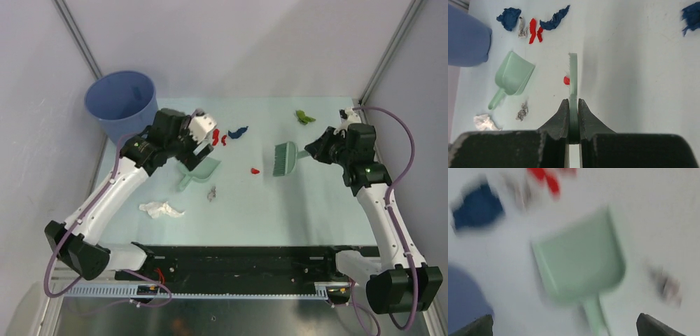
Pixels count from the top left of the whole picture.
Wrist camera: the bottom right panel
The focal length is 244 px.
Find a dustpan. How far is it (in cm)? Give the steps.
Pixel: (581, 260)
Edges: (548, 297), (624, 273)
Size in the image = sqrt((624 - 548)^2 + (297 - 273)^2) = 80 px
Actual size ≈ 13.4 cm
Distance = focal length * actual size / size in the image = 244 * 13.4 / 80 = 40.9 cm
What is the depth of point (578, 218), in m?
0.40
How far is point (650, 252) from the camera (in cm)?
36.1
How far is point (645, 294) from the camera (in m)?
0.37
